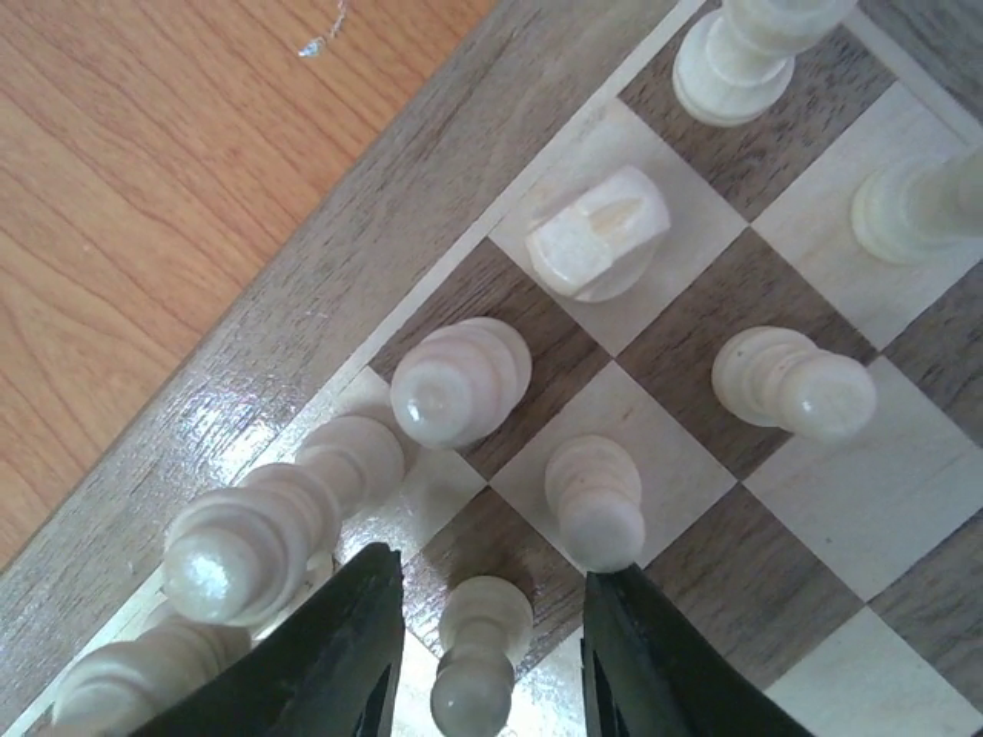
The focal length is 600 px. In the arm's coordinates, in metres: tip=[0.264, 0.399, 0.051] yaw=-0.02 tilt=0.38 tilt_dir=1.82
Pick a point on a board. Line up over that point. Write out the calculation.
Board: pixel (824, 564)
Spot straight below the gripper: (506, 553)
Gap right in the image ≈ 0.054 m
Gap up in the image ≈ 0.001 m
Image right, in the arm's axes = (cos(yaw), sin(yaw)) = (cos(-0.02), sin(-0.02)) = (1.000, -0.020)
Image up, in the arm's axes = (-sin(yaw), cos(yaw)) = (0.020, 1.000)
Move = gap right · image right + gap up · image up = 0.054 · (1.000, -0.020) + 0.001 · (0.020, 1.000) = (0.054, 0.000) m
Target = tip + move = (0.264, 0.399) + (0.054, 0.000) = (0.318, 0.399) m
Length of the move = √(0.054² + 0.000²) = 0.054 m
Lined up before the move (within 0.02 m)? 0.054 ≥ 0.02, so no
